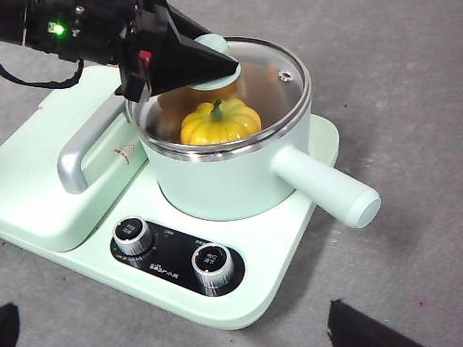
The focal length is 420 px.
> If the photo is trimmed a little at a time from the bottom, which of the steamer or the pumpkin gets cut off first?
the steamer
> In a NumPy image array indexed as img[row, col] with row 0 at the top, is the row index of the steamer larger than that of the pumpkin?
yes
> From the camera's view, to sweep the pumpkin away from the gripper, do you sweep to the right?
yes
